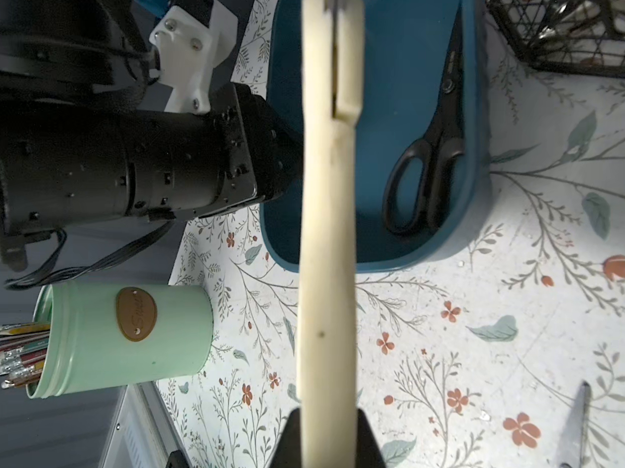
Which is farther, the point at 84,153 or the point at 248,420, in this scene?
the point at 248,420

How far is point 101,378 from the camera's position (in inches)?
13.52

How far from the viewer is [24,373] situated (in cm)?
33.4

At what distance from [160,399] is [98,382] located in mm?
161

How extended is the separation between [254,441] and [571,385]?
0.28 meters

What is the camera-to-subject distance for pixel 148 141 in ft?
0.56

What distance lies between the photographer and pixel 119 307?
1.156 feet

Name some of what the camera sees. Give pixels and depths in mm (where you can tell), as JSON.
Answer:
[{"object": "mint pencil cup", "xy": [124, 340], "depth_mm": 345}, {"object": "cream-handled scissors", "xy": [327, 252]}]

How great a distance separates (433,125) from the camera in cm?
23.1

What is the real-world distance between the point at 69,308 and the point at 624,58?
439 millimetres

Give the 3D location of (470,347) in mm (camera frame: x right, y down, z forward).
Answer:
(97, 65, 202)

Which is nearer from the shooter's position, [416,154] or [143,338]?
[416,154]

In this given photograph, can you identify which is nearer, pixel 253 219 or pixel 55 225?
pixel 55 225

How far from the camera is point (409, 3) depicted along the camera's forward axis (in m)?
0.27

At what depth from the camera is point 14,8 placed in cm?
12.0

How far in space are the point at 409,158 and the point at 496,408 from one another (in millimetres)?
161

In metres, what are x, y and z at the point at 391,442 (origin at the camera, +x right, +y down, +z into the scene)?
(0.055, 0.134, 0.230)

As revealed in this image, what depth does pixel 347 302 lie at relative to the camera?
0.07 metres
